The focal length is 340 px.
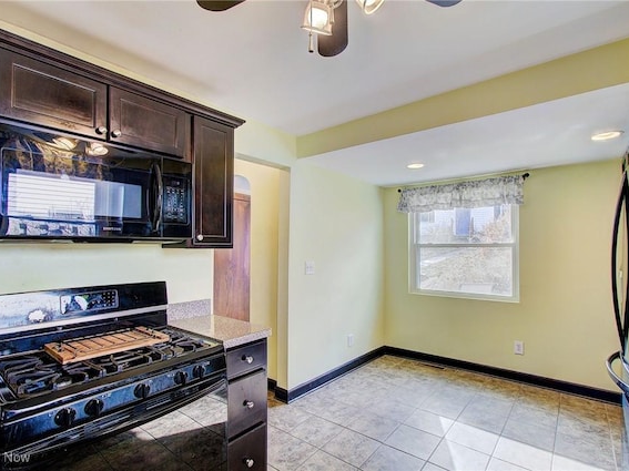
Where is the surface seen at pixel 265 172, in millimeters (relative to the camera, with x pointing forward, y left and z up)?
(3421, 484, 630)

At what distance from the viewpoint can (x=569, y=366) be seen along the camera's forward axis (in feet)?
9.98

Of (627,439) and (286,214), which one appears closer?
(627,439)

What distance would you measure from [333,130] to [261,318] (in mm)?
1947

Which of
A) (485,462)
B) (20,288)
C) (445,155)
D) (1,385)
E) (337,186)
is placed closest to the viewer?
(1,385)

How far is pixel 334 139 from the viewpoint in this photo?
9.06 ft

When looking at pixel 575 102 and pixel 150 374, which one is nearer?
pixel 150 374

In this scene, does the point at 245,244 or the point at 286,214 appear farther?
the point at 245,244

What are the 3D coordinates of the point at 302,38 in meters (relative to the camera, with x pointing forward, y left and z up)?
(1.61, 0.06, 0.93)

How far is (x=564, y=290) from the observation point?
10.1ft

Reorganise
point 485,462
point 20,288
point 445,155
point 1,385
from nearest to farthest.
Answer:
point 1,385
point 20,288
point 485,462
point 445,155

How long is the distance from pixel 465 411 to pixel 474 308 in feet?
3.77

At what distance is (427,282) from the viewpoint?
3987 millimetres

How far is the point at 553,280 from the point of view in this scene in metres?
3.15

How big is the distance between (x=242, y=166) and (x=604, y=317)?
359 cm

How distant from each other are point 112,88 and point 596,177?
3.69 m

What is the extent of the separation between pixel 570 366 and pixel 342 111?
303 centimetres

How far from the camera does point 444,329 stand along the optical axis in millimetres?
3777

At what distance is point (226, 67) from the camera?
1891mm

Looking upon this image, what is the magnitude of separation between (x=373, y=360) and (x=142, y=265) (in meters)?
2.90

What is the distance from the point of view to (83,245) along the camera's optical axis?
1.79m

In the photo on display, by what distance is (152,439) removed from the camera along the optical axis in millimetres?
1372

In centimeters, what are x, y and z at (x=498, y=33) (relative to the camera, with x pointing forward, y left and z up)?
(155, -85, 93)
